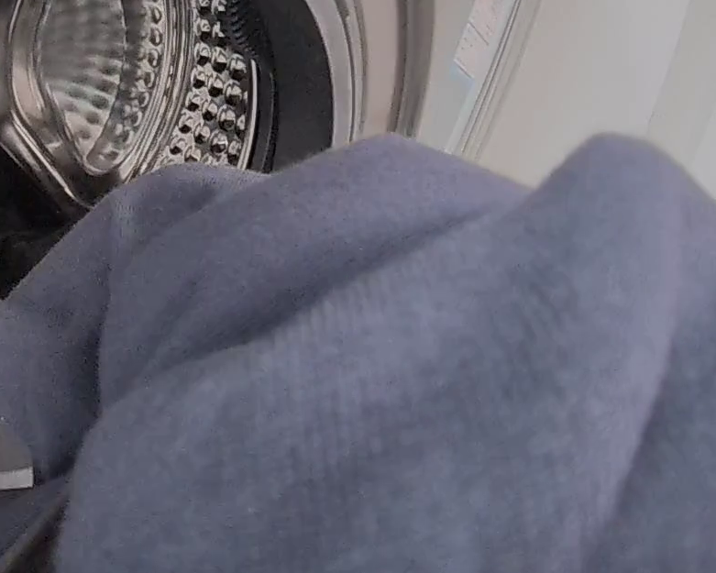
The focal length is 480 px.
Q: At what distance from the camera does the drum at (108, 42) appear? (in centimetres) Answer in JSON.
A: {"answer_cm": 38.4}
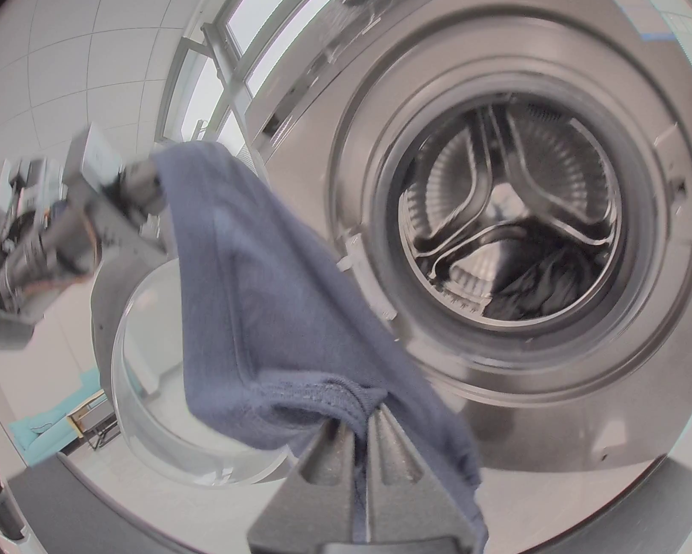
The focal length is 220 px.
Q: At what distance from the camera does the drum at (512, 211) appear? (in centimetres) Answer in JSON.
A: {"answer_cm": 37.7}
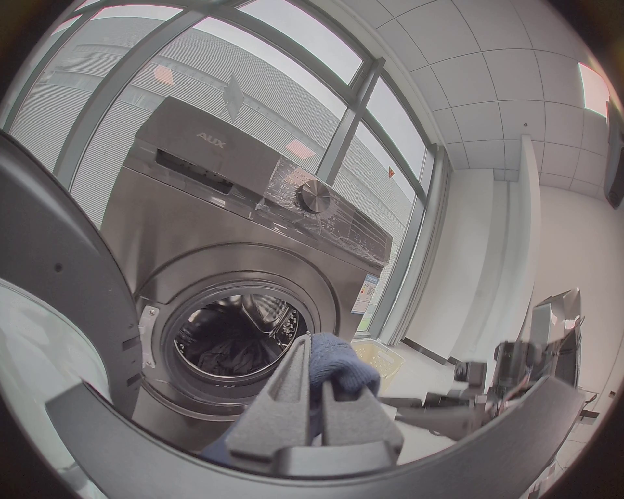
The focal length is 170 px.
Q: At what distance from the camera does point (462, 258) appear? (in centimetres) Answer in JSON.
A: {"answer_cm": 181.2}
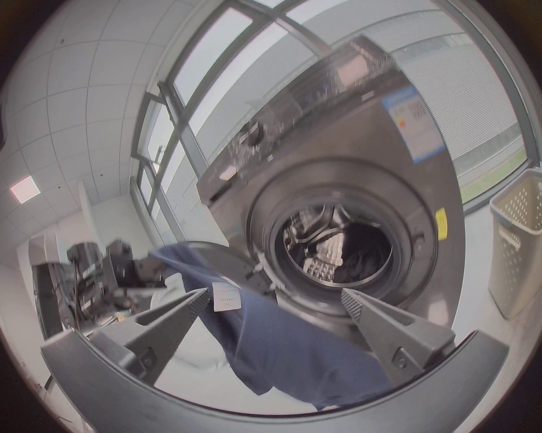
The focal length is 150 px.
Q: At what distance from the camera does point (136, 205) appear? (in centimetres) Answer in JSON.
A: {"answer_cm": 277.4}
